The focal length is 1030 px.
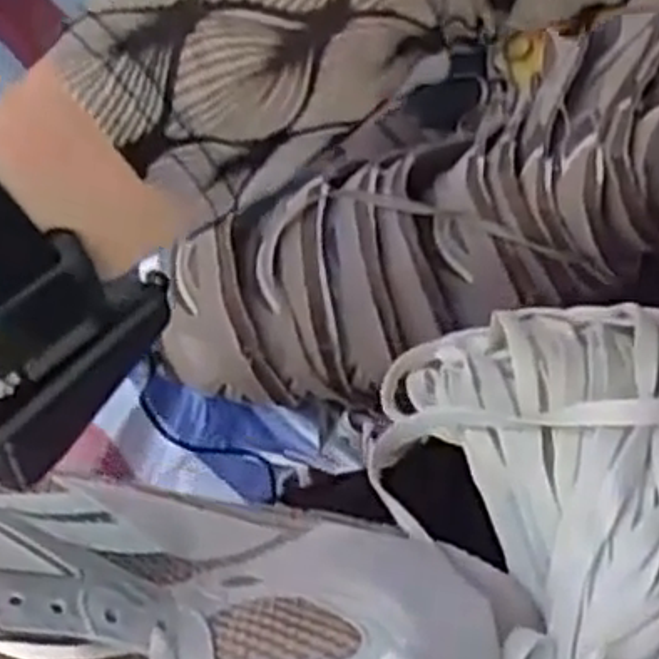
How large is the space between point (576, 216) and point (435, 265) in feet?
0.353

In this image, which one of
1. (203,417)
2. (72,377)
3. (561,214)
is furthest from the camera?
(203,417)

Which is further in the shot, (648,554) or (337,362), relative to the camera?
(337,362)

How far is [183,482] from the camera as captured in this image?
2.750 feet

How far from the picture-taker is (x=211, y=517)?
354mm

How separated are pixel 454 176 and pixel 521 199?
67 mm

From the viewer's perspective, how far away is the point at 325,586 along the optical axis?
314 millimetres

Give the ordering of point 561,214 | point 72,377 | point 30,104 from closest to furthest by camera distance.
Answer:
point 30,104 → point 72,377 → point 561,214

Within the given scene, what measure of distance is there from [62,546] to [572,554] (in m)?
0.156

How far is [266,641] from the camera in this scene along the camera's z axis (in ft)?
1.001

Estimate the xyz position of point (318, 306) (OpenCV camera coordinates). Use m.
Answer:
(-0.009, -0.018, 0.772)

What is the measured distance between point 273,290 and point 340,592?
465mm

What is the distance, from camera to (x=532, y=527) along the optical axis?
346 millimetres

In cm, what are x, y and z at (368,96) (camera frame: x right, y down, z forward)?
(1.1, -6.6, 28.7)

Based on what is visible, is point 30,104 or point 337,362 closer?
point 30,104

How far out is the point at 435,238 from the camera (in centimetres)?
77.3

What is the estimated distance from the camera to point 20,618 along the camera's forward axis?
0.967 ft

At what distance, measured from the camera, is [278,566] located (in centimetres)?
32.9

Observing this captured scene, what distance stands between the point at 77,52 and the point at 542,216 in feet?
1.823

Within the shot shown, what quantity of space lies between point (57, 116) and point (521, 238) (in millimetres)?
559

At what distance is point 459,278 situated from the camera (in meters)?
0.787

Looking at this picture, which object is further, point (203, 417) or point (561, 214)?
point (203, 417)

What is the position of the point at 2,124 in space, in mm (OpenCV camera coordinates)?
(-82, -51, 248)
